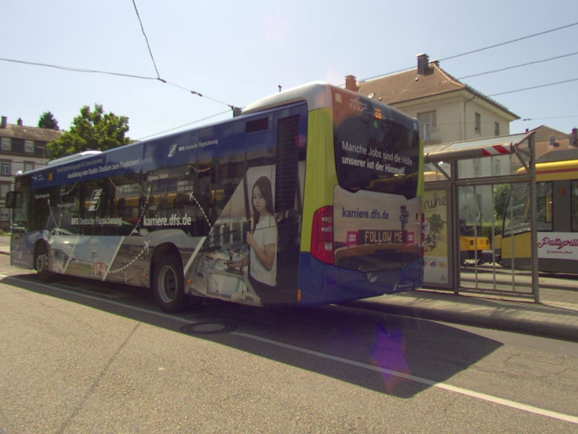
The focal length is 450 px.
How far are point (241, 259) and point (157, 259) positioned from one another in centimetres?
245

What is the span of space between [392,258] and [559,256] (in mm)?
7262

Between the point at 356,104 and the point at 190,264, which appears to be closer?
the point at 356,104

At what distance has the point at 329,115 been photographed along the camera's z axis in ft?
17.2

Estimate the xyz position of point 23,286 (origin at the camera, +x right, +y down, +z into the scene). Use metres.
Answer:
(-6.17, 1.58, 10.94)

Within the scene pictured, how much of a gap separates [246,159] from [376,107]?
338 centimetres

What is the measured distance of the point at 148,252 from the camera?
7805 millimetres

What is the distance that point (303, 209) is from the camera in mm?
5318

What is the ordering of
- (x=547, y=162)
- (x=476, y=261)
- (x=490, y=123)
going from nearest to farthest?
1. (x=476, y=261)
2. (x=547, y=162)
3. (x=490, y=123)

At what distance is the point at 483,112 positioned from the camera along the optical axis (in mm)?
33080

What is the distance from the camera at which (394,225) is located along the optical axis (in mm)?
6174

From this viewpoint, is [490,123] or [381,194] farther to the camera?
[490,123]

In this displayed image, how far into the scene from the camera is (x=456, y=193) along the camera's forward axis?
26.8 ft

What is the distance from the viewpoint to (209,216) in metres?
7.38

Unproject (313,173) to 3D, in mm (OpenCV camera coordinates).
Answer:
(286, -489, 5259)

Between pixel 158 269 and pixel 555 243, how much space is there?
9458 mm

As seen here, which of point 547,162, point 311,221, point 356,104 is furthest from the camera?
point 547,162

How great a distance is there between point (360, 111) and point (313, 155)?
37.7 inches

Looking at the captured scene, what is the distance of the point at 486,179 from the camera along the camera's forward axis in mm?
7775

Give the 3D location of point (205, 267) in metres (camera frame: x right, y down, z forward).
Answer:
(-1.20, 0.72, 6.67)

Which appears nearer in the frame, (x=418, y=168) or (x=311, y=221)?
(x=311, y=221)

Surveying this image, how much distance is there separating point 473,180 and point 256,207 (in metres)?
4.24

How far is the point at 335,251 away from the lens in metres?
5.30
